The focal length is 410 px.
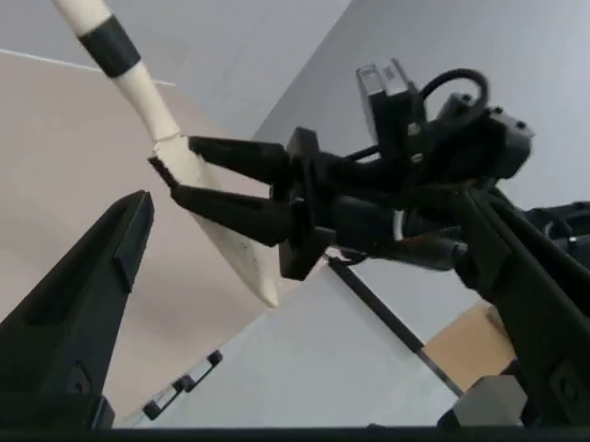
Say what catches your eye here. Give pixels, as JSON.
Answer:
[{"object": "knife handle", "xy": [128, 74]}]

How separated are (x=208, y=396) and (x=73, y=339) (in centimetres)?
138.0

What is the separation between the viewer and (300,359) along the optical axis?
1698 mm

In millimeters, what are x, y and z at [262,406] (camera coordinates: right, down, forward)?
(-117, 669, 1454)

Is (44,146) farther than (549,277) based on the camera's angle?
Yes

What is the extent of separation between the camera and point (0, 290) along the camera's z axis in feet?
1.15

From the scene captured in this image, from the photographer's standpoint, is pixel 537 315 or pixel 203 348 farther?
pixel 203 348

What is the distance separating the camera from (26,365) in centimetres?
6.7

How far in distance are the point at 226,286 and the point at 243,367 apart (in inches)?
40.96

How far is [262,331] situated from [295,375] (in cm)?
22.1

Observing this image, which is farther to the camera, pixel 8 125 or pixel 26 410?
pixel 8 125

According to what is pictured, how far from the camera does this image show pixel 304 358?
1714 millimetres

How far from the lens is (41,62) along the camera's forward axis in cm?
67.7

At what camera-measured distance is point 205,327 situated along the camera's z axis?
48.6cm

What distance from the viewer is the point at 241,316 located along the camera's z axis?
21.59 inches

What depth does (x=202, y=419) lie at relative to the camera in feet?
4.09

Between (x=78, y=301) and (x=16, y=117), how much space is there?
0.58 meters

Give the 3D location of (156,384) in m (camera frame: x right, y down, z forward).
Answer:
(-0.134, 0.159, 0.390)
